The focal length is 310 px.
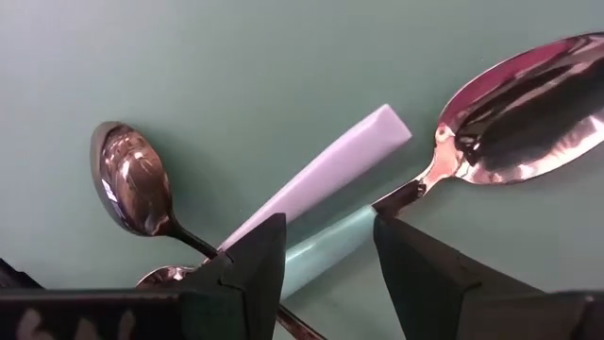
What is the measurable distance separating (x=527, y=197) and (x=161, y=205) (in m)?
0.139

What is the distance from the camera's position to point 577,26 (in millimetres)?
92

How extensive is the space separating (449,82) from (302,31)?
5.3 centimetres

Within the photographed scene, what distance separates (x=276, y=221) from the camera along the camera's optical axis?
0.097 metres

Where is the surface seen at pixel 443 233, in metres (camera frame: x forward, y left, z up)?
(0.118, -0.054, -0.024)

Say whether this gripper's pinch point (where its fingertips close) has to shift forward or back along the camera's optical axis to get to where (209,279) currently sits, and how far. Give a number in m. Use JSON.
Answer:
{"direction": "back", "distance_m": 0.048}

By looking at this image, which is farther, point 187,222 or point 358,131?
point 187,222

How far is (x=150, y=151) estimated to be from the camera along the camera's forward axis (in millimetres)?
120

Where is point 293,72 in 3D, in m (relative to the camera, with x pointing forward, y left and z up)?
(0.110, 0.004, 0.036)

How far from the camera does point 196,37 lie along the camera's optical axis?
4.41 inches

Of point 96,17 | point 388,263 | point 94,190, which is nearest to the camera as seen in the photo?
point 388,263

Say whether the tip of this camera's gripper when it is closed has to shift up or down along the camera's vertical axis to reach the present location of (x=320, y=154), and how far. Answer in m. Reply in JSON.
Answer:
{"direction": "up", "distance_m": 0.026}

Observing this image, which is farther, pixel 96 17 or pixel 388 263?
pixel 96 17

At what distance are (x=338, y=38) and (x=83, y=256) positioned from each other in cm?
15.7

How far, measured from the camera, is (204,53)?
11.3 centimetres

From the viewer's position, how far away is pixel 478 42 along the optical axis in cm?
9.8

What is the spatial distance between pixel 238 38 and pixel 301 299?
0.366 ft

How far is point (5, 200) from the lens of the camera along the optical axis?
148mm

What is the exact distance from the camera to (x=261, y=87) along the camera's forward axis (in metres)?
0.113

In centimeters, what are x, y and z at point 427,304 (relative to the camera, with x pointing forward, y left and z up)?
(7.1, -2.9, -3.1)

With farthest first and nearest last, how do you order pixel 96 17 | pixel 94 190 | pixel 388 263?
pixel 94 190, pixel 96 17, pixel 388 263

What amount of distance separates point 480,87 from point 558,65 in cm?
2.2

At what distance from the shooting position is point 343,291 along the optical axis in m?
0.132

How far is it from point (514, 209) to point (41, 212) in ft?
0.686

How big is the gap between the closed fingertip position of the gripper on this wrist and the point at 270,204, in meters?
0.027

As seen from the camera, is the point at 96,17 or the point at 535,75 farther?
the point at 96,17

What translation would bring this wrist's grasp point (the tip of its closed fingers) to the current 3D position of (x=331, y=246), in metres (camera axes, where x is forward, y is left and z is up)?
(0.011, -0.001, -0.010)
